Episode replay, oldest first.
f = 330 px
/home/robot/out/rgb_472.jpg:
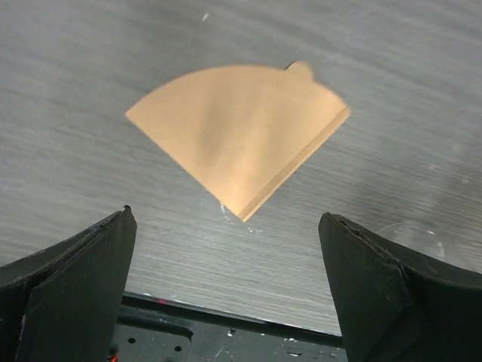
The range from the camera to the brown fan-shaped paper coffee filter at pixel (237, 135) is 9.2 inches.
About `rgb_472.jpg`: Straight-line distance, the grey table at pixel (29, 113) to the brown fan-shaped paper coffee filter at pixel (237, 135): 5.6 inches.
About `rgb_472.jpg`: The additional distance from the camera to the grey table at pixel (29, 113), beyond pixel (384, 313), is 5.0 inches.
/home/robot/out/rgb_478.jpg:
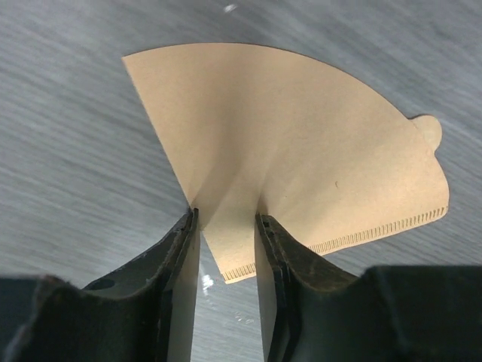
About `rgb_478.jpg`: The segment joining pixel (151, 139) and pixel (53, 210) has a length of 2.3 inches.
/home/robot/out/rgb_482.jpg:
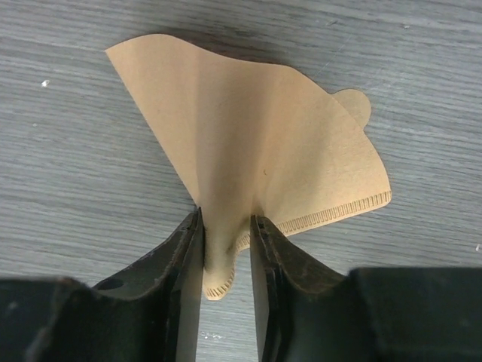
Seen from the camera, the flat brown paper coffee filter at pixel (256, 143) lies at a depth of 5.1 inches.
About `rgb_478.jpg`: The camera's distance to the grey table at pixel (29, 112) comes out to 4.9 inches.
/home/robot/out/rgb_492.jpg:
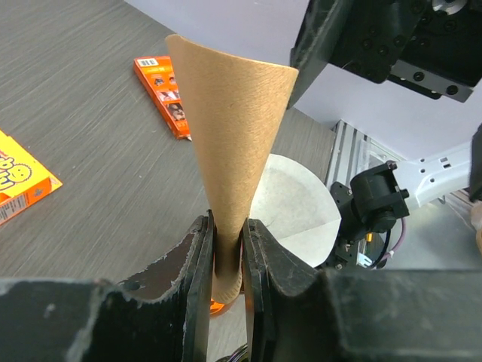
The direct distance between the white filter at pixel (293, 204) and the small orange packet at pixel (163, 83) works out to 15.4 inches.
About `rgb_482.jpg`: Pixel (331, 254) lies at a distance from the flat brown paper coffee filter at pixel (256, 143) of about 2.8 inches.
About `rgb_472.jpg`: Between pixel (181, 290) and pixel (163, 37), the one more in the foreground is pixel (163, 37).
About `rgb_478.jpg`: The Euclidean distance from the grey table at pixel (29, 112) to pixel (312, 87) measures 4.3 inches.
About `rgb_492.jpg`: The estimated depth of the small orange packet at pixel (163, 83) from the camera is 22.9 inches.
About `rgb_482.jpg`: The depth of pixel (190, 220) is 5.2 inches.
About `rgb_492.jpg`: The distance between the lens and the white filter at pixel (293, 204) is 11.7 inches.
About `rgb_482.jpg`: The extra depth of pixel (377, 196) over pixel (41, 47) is 1.0 inches.
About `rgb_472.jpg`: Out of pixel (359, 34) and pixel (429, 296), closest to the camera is pixel (429, 296).
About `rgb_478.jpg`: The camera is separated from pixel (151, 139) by 5.2 inches.
